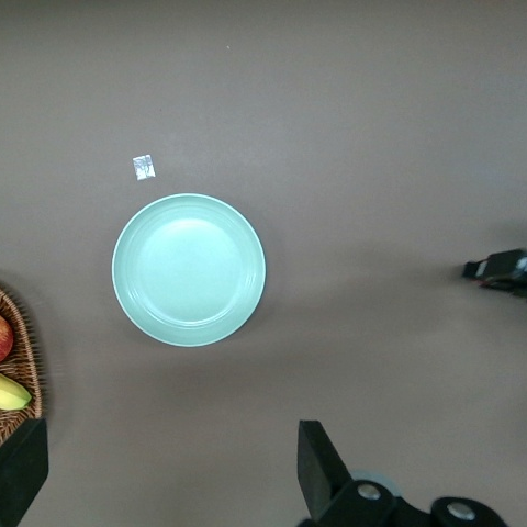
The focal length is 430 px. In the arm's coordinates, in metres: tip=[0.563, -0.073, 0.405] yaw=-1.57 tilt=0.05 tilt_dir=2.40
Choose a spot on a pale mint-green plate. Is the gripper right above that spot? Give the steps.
Pale mint-green plate: at (188, 269)
Spot straight below the gripper: (204, 275)
Error right in the image ≈ -0.022 m
Error up in the image ≈ 0.008 m
Image right, in the arm's axes = (cos(yaw), sin(yaw)) = (cos(-1.57), sin(-1.57)) = (0.001, -1.000)
Image up, in the arm's axes = (-sin(yaw), cos(yaw)) = (1.000, 0.001)
Move = error right * image right + error up * image up = -0.022 * (0.001, -1.000) + 0.008 * (1.000, 0.001) = (0.008, 0.022) m
Goal = tip + move = (0.563, -0.073) + (0.008, 0.022) = (0.571, -0.051) m
Length of the move = sqrt(0.008^2 + 0.022^2) = 0.023 m
Lined up (within 0.02 m)? 0.023 >= 0.02, so no
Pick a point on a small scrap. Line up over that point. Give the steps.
Small scrap: at (142, 167)
Spot straight below the gripper: (204, 275)
Error right in the image ≈ -0.081 m
Error up in the image ≈ 0.144 m
Image right, in the arm's axes = (cos(yaw), sin(yaw)) = (cos(-1.57), sin(-1.57)) = (0.001, -1.000)
Image up, in the arm's axes = (-sin(yaw), cos(yaw)) = (1.000, 0.001)
Move = error right * image right + error up * image up = -0.081 * (0.001, -1.000) + 0.144 * (1.000, 0.001) = (0.144, 0.081) m
Goal = tip + move = (0.563, -0.073) + (0.144, 0.081) = (0.707, 0.008) m
Length of the move = sqrt(0.144^2 + 0.081^2) = 0.165 m
Lined up to begin with (within 0.02 m)? 0.165 >= 0.02, so no
